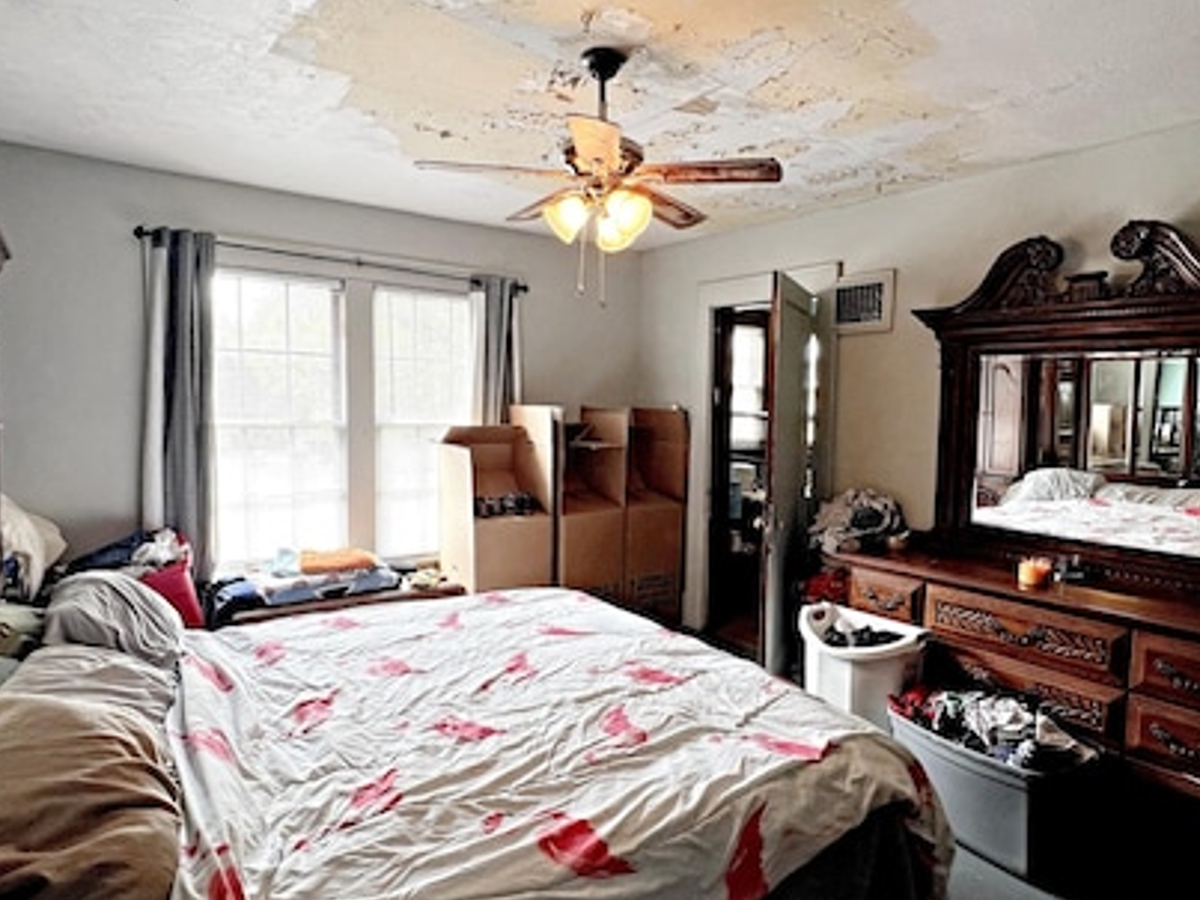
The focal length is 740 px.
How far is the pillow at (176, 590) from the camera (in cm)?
299.6
